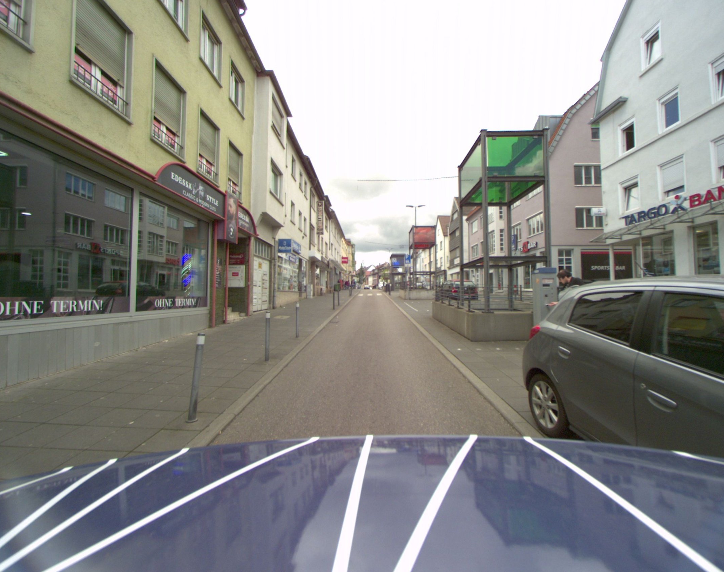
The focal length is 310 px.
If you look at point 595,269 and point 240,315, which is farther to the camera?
point 595,269

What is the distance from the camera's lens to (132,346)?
6125 millimetres

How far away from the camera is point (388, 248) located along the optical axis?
62615 millimetres

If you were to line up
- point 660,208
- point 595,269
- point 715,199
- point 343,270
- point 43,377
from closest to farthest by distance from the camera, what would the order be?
1. point 43,377
2. point 715,199
3. point 660,208
4. point 595,269
5. point 343,270

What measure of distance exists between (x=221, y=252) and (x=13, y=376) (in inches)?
235

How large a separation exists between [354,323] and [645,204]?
14.1 metres

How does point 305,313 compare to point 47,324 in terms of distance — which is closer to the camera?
point 47,324

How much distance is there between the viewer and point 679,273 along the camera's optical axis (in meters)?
11.9

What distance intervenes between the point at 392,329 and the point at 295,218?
38.3ft

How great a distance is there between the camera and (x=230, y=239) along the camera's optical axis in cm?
943

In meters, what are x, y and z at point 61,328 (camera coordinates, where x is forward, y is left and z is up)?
(4.79, 4.55, -0.63)

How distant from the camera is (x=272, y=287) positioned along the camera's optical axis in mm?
14640

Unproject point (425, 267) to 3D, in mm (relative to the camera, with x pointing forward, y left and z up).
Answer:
(70363, -14655, 4360)

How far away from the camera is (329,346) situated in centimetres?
795

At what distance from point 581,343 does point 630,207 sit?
1700cm

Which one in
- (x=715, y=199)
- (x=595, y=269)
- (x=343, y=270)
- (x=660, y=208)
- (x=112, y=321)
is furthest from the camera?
(x=343, y=270)

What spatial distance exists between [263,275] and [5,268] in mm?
7601

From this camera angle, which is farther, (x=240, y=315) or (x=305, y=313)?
(x=305, y=313)

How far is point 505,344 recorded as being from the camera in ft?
23.0

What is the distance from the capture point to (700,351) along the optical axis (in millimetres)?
1897

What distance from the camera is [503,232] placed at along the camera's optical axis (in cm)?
2822

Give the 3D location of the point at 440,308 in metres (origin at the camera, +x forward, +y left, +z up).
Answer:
(10.36, -2.67, -0.76)

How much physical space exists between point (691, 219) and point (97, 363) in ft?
62.0
